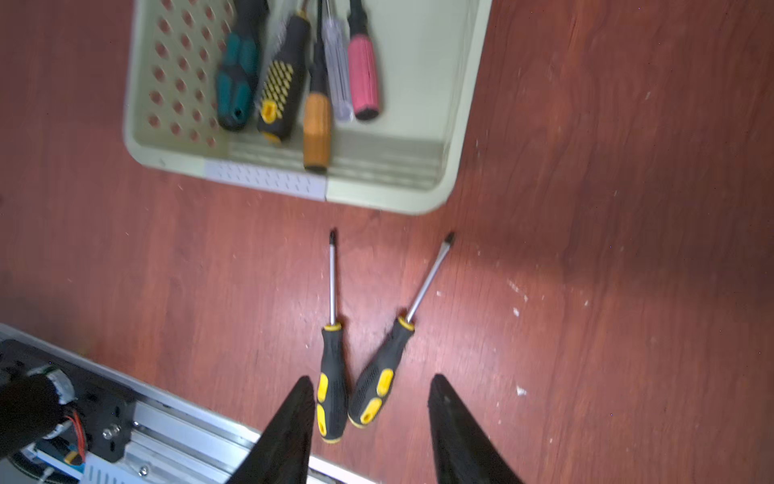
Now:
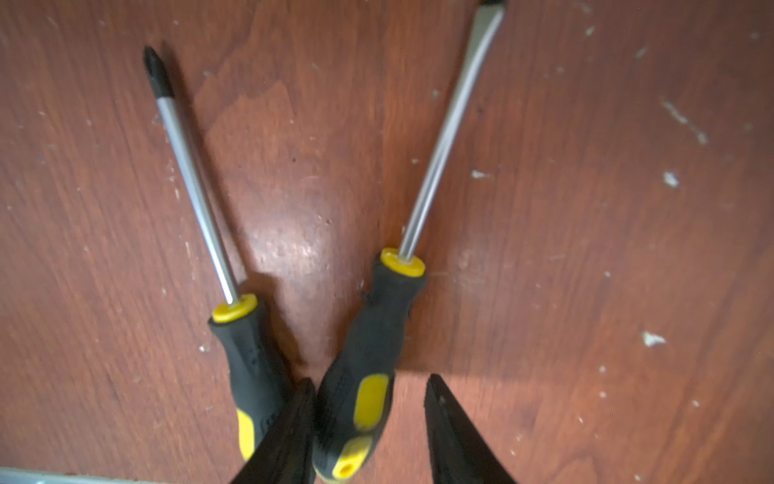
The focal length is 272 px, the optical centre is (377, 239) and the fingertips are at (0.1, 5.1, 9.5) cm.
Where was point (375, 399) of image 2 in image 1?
[387, 381]
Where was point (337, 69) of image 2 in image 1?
[391, 246]
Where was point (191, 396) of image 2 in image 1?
[292, 371]
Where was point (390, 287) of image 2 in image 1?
[399, 332]
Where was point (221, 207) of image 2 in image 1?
[336, 285]
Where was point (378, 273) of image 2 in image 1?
[396, 325]
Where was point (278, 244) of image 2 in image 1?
[355, 304]
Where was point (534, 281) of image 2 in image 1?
[461, 346]
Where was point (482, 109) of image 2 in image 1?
[441, 270]
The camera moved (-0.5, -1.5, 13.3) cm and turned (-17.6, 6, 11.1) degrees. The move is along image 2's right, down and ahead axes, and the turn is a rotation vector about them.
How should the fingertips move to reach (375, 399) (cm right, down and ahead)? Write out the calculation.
In image 1: (387, 381)
Lens distortion: small
Corrected for the turn = (387, 381) rotated by (17.6, -6, -11.1) degrees = (376, 286)
Disparity in y = 286 - 399 = -113 px
Pixels from centre = 286 - 239 = 47 px
Depth = (focal length * move down - pixels from centre * move ahead) / disparity = (272 * (-1.5) - 47 * 13.3) / (-113) = (-408 - 625.1) / (-113) = -1033.1 / (-113) = 9.1 cm
Right of the camera: about -0.1 cm
Down from the camera: about 5.0 cm
From the fingertips = (right, down, depth) - fingertips = (-0.1, 5.0, 9.1) - (0.1, 5.1, 9.5) = (-0.2, -0.1, -0.4) cm
Between the fingers? yes
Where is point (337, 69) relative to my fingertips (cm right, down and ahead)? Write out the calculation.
In image 1: (391, 246)
Lens distortion: small, but non-square pixels can throw off triangulation
Estimated depth: about 7.6 cm
Right of the camera: about -1.1 cm
Down from the camera: about -4.4 cm
From the fingertips = (right, down, depth) - fingertips = (-1.1, -4.4, 7.6) - (0.1, 5.1, 9.5) = (-1.2, -9.5, -1.9) cm
Between the fingers? no
